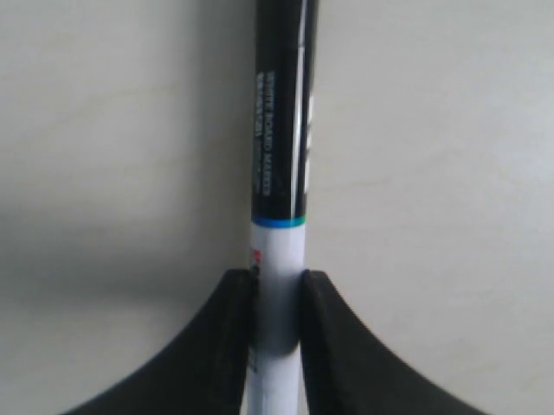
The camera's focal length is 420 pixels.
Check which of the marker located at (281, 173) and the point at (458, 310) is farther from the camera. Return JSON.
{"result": "point at (458, 310)"}
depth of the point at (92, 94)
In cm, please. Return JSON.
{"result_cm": 11.3}
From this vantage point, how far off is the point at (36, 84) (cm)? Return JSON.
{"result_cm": 11.1}
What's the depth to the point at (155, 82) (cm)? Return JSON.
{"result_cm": 11.3}
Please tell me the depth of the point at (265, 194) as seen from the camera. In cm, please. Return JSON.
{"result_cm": 10.5}
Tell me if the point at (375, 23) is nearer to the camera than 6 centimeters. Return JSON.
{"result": false}
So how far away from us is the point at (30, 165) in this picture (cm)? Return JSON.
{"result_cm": 11.7}
